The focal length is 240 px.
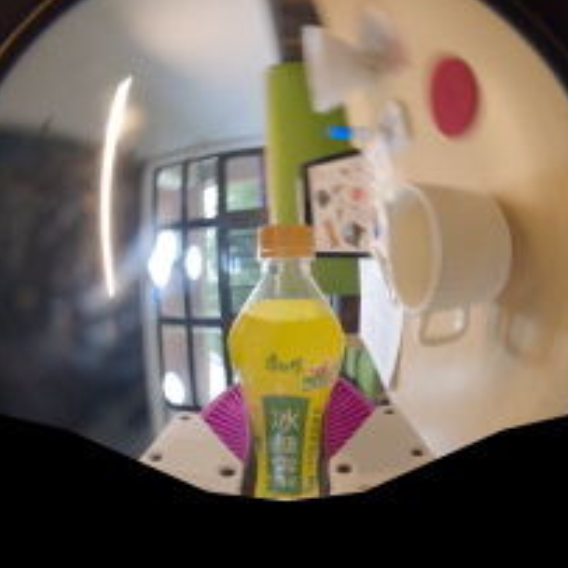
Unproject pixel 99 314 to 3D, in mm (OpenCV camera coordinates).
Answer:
(-2097, 363, 2161)

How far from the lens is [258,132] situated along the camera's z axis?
2545 mm

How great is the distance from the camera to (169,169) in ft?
9.660

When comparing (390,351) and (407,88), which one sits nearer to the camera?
(407,88)

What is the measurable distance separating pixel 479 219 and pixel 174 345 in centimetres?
355.3

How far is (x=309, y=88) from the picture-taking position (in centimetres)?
93.6

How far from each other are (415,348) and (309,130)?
108.7cm

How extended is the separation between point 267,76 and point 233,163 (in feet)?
6.696

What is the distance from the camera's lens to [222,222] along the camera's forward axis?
2.978 meters

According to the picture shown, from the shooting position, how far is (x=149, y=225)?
9.790ft

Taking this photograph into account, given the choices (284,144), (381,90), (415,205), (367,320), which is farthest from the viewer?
(284,144)

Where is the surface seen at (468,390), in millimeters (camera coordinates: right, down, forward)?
(151, 89, 141)

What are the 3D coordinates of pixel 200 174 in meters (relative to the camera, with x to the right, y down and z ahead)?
(-1.138, -1.465, 2.930)

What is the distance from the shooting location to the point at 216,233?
299.9 cm

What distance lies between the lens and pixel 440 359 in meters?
0.200

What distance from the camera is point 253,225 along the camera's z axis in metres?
2.958

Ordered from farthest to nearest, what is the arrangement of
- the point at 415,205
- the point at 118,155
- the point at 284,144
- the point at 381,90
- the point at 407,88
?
1. the point at 118,155
2. the point at 284,144
3. the point at 381,90
4. the point at 407,88
5. the point at 415,205

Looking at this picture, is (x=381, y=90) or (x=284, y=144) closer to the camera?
(x=381, y=90)

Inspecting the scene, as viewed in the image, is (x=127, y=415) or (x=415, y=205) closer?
(x=415, y=205)

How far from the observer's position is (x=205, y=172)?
2.919 meters

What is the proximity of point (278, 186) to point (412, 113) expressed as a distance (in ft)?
3.026

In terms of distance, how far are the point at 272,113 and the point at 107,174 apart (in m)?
0.892

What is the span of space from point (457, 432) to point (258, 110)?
2.597m
